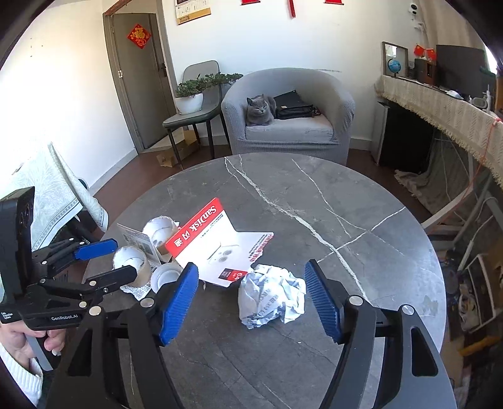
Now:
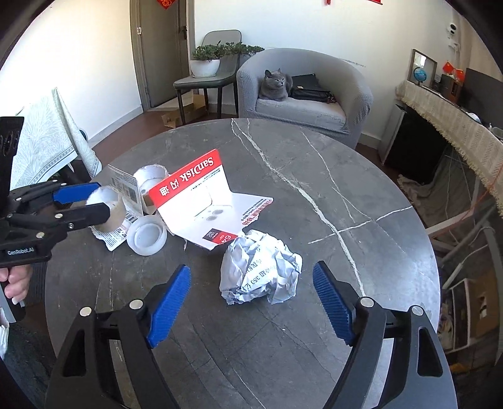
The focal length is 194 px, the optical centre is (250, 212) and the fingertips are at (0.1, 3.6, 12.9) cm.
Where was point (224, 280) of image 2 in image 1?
[242, 310]
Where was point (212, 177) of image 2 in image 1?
[218, 223]
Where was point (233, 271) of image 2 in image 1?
[248, 302]
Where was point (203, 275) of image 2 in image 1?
[224, 309]
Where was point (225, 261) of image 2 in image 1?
[240, 295]
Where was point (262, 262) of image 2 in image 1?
[271, 291]
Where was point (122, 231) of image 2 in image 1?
[148, 283]
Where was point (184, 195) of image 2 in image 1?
[195, 242]
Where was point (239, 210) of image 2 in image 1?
[246, 249]
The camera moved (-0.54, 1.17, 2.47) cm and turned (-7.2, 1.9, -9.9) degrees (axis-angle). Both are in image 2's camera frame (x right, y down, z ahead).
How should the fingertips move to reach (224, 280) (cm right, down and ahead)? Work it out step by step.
Same point in image 1: (242, 310)
Lens distortion: small
With the camera's turn undone = (242, 310) rotated by (7.2, -1.9, 9.9) degrees = (222, 278)
Disparity in x = 222 − 224 = -2 px, too small to triangulate
Estimated depth ≈ 12.4 cm
Right of the camera ≈ -1.8 cm
Down from the camera ≈ 4.6 cm
From the fingertips = (right, down, depth) − fingertips = (-1.8, 4.6, 12.4) − (0.1, 3.6, 12.9) = (-1.9, 1.0, -0.5) cm
If I closed now, would that point be between the fingertips? yes
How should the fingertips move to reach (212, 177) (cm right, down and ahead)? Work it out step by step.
Same point in image 1: (218, 223)
Lens distortion: small
With the camera's turn undone = (218, 223) rotated by (7.2, -1.9, 9.9) degrees = (212, 192)
Disparity in y = 192 − 177 = 15 px
Pixels from centre = 192 − 212 = -20 px
Depth = (focal length × move down − pixels from centre × move ahead) / disparity = (194 × 1.17 − (-20) × 2.47) / 15 = (226.98 − (-49.4)) / 15 = 276.38 / 15 = 18.4 cm
Right of the camera = (x − centre x) × depth / focal length = (212 − 250) × 18.4 / 194 = -3.6 cm
Down from the camera = (y − centre y) × depth / focal length = (177 − 212) × 18.4 / 194 = -3.3 cm
From the fingertips = (right, down, depth) − fingertips = (-3.6, -3.3, 18.4) − (0.1, 3.6, 12.9) = (-3.7, -6.9, 5.5) cm
If I closed now, would that point be between the fingertips? no
